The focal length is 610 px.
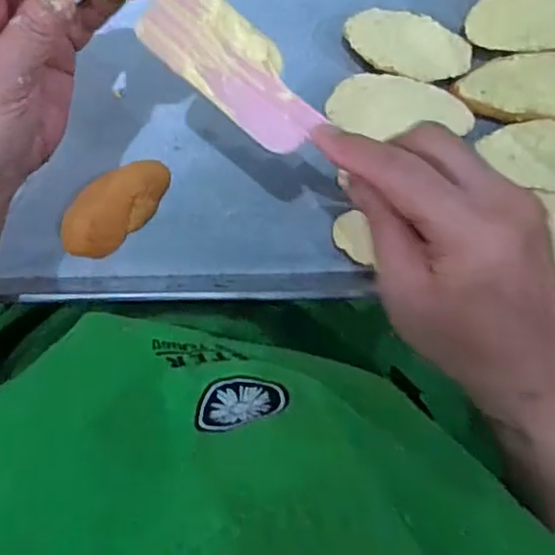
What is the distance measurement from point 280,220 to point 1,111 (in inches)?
8.35

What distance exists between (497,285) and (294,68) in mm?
201

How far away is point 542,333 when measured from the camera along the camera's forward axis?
27.2 centimetres

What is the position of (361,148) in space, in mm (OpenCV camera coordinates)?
(35, -57, 266)

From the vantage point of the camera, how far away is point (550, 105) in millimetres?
395

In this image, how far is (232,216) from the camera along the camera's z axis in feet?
1.320

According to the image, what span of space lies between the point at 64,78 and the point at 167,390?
0.502ft

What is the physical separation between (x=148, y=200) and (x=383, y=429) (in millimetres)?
196

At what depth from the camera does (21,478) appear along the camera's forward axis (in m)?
0.215

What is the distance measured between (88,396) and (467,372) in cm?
15.2

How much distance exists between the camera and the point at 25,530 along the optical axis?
0.668 ft

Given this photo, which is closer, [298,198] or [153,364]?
[153,364]

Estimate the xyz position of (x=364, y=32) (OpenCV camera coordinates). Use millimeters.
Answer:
(55, -154, 374)

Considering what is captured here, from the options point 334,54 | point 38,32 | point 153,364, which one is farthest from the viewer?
point 334,54

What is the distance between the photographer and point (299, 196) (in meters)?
0.404

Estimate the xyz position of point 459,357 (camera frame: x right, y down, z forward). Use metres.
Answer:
(0.068, 0.027, 0.277)

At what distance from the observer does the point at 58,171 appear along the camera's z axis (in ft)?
1.316

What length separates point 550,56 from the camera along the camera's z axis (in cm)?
39.5

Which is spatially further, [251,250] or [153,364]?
[251,250]

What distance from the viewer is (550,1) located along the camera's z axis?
378 mm

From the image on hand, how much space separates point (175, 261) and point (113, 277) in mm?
43

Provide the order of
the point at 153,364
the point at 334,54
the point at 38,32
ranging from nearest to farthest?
the point at 38,32, the point at 153,364, the point at 334,54
